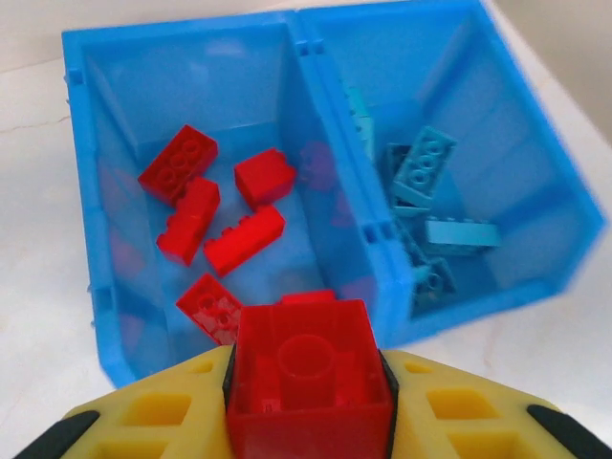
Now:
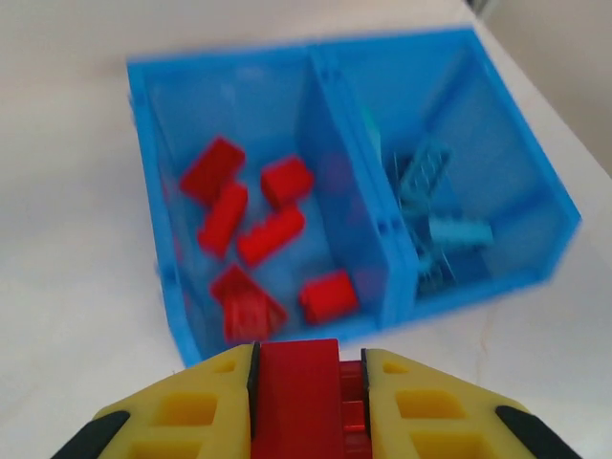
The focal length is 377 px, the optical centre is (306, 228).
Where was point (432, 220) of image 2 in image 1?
[431, 223]
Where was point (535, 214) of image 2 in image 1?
[552, 216]
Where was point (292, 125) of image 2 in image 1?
[272, 111]
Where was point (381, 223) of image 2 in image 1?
[368, 230]
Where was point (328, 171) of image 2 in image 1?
[310, 165]
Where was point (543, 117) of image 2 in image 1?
[556, 103]
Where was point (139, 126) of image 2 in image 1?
[75, 111]
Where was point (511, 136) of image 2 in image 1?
[524, 124]
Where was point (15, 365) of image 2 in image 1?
out of view
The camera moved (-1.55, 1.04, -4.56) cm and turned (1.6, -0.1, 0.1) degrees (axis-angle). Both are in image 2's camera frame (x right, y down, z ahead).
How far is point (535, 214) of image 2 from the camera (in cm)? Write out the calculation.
Match in image 1: (552, 216)
Lens distortion: small
With the camera's turn undone = (552, 216) rotated by (-1.6, 0.1, -0.1) degrees = (553, 226)
Parallax in x = 553 - 535 = 18 px
Pixels from centre = 553 - 306 = 247 px
Depth = (focal length * move right - pixels from centre * move ahead) / parallax = (377 * (-1.55) - 247 * (-4.56)) / 18 = (-584.35 - (-1126.32)) / 18 = 541.97 / 18 = 30.1 cm
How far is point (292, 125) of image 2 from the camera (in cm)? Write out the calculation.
Match in image 1: (272, 111)
Lens distortion: small
With the camera's turn undone = (272, 111) rotated by (-1.6, 0.1, -0.1) degrees = (273, 123)
Parallax in x = 273 - 292 = -19 px
Pixels from centre = 273 - 306 = -33 px
Depth = (focal length * move right - pixels from centre * move ahead) / parallax = (377 * (-1.55) - (-33) * (-4.56)) / (-19) = (-584.35 - 150.48) / (-19) = -734.83 / (-19) = 38.7 cm
